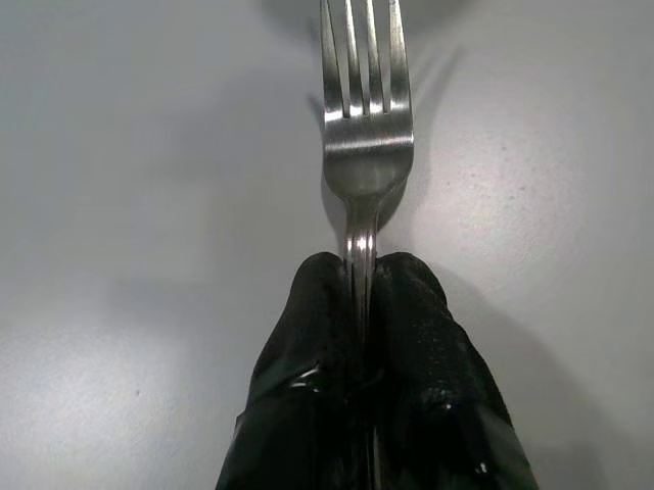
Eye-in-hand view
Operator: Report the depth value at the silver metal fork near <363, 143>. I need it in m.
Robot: approximately 0.110 m
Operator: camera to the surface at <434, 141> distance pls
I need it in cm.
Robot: approximately 11.7 cm
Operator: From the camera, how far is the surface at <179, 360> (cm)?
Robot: approximately 11.1 cm
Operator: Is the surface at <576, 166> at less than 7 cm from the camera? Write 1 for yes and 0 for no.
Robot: 0
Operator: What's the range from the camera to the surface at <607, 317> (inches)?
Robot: approximately 3.9 in
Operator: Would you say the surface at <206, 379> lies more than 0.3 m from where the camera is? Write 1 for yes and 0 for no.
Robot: 0
